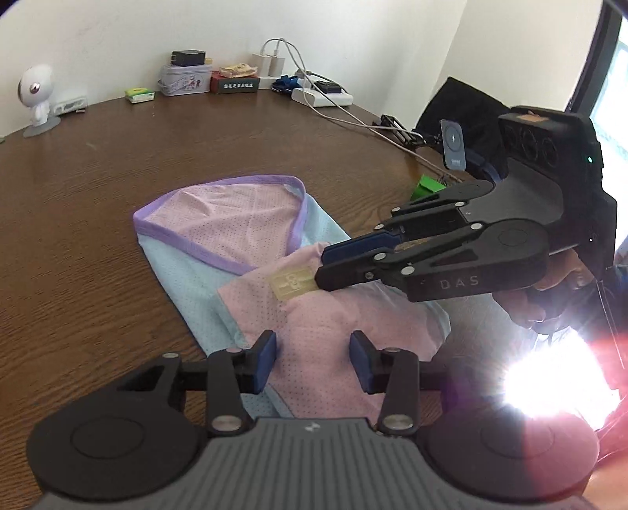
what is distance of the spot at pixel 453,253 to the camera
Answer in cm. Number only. 13.6
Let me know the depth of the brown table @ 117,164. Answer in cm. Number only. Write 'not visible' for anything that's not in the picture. 27.9
